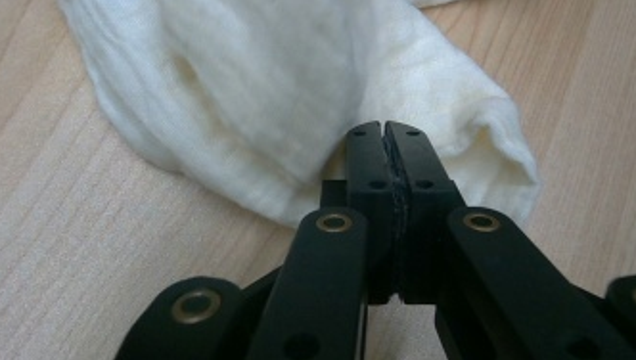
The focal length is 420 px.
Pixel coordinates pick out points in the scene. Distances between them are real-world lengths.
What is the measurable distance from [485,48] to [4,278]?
142mm

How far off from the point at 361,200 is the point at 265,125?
0.079ft

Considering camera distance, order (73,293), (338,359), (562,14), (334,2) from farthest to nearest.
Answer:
(562,14), (73,293), (334,2), (338,359)

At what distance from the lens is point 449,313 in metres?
0.07

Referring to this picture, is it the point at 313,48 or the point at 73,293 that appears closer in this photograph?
the point at 313,48

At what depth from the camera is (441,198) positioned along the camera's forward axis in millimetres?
73

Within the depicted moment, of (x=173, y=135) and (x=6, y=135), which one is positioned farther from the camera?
(x=6, y=135)

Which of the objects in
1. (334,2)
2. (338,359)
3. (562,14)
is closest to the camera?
(338,359)

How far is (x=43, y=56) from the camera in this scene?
0.12 m

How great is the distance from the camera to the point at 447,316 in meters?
0.07

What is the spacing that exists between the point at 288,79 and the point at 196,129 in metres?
0.02

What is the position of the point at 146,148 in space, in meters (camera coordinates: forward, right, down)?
(0.106, -0.042, -0.008)

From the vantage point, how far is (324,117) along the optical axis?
0.08 metres

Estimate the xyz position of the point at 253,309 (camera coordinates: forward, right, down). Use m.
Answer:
(0.064, -0.009, 0.019)

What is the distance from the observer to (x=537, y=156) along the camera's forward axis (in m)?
0.12

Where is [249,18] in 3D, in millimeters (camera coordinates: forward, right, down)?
(77, -12, -30)

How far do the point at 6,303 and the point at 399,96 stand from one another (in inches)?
3.91

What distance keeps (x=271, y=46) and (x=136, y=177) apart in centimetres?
5.4

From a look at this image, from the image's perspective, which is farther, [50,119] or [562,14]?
[562,14]

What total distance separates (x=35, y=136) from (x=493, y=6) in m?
0.14

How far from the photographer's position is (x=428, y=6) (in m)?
0.13

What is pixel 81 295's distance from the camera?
0.10 metres

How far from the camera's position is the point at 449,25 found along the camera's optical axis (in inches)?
5.05
